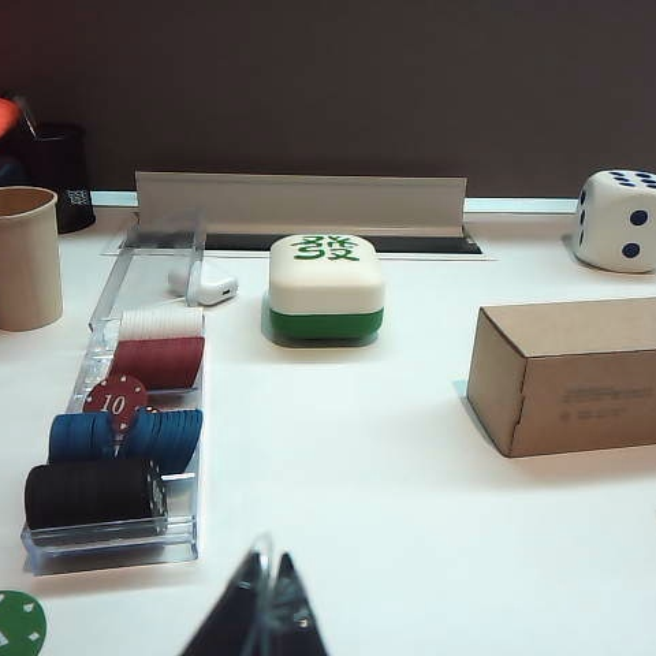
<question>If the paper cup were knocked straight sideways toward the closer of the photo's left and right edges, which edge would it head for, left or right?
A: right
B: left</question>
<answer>B</answer>
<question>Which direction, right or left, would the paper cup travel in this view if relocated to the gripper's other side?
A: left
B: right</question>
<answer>B</answer>
